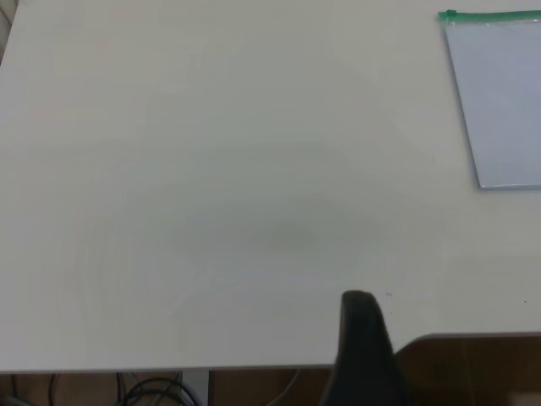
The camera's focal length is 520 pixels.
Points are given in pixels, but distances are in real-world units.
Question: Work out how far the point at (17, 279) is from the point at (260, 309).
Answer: 9.0 inches

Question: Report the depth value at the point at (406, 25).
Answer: Maybe 24.0 inches.

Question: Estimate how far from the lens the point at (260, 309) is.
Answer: Close to 18.4 inches.

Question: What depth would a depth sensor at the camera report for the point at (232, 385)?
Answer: 47.3 inches or so.

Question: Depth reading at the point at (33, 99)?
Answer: About 22.5 inches.

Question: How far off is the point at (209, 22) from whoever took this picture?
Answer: I'd estimate 24.2 inches.

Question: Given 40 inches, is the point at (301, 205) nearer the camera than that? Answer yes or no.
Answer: Yes.

